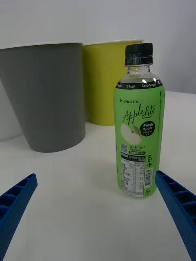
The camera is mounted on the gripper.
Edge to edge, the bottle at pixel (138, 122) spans 5.9 cm.
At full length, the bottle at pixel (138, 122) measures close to 20.0 cm.
